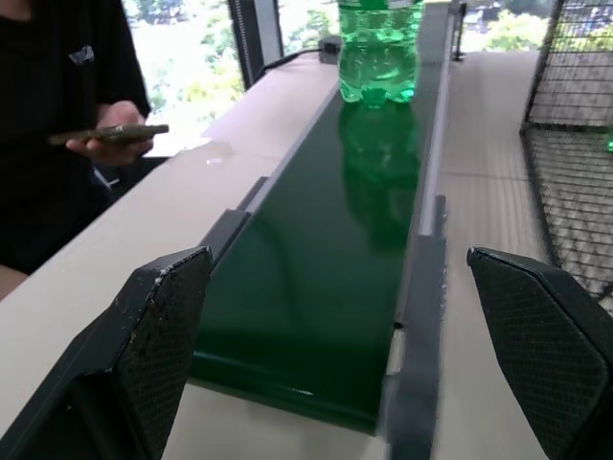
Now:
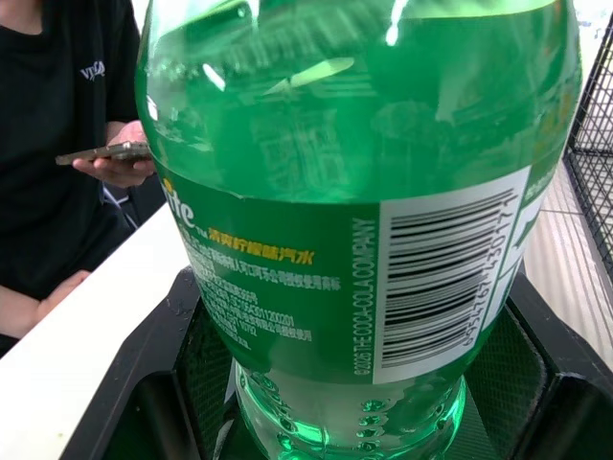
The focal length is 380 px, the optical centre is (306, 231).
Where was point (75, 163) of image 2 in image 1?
[68, 144]
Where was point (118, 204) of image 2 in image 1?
[109, 186]
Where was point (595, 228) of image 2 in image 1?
[537, 192]
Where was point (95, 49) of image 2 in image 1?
[83, 34]
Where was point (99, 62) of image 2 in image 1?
[87, 47]
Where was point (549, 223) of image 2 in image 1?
[496, 188]
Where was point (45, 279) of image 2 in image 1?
[40, 258]
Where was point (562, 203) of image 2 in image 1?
[512, 171]
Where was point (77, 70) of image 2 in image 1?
[65, 55]
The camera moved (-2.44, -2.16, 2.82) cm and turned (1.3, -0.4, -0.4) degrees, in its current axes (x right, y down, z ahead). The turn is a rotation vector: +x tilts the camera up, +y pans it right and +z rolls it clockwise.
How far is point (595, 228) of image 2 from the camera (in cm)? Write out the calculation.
In image 1: (537, 192)
Lens distortion: small
Corrected for the turn = (537, 192) rotated by (-1.3, 0.4, 0.4) degrees = (540, 202)
Disparity in x = 540 - 595 = -55 px
Pixels from centre = 540 - 306 = 234 px
Depth = (focal length * move right - pixels from centre * move ahead) / disparity = (380 * (-2.44) - 234 * 2.82) / (-55) = (-927.2 - 659.88) / (-55) = -1587.08 / (-55) = 28.9 cm
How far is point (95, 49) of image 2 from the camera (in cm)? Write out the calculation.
In image 1: (83, 34)
Lens distortion: small
Corrected for the turn = (83, 34) rotated by (-1.3, 0.4, 0.4) degrees = (90, 44)
Disparity in x = 90 - 95 = -5 px, too small to triangulate
Depth: about 59.2 cm
